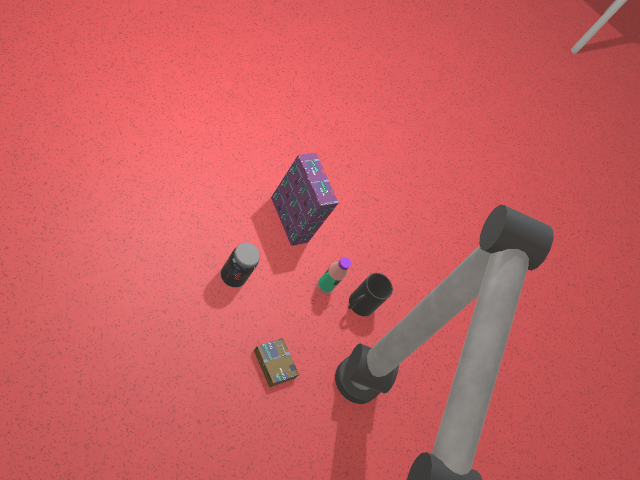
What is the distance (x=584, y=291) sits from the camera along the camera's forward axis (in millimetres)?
2470

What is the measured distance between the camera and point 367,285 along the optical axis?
202.2cm

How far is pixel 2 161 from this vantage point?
1.916m

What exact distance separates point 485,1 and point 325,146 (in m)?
1.112

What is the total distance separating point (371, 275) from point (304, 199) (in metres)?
0.260

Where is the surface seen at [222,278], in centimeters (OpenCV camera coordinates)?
(-24.2, 9.6, 198.1)

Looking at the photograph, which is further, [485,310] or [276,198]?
[276,198]

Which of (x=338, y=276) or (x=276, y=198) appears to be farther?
(x=276, y=198)

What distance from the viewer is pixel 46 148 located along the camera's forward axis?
198.0 cm

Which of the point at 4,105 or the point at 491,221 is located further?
the point at 4,105

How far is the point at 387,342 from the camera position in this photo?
70.84 inches

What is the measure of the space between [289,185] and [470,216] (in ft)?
2.141

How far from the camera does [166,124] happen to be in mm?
2160

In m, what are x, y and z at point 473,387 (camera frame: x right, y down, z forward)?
(0.264, 0.254, 1.373)

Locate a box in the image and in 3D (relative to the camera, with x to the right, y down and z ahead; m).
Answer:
(304, 199), at (-0.039, -0.103, 2.022)

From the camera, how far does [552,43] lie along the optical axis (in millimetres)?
3064

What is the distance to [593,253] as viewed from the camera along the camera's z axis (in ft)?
8.436

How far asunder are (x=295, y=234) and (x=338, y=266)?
166 millimetres
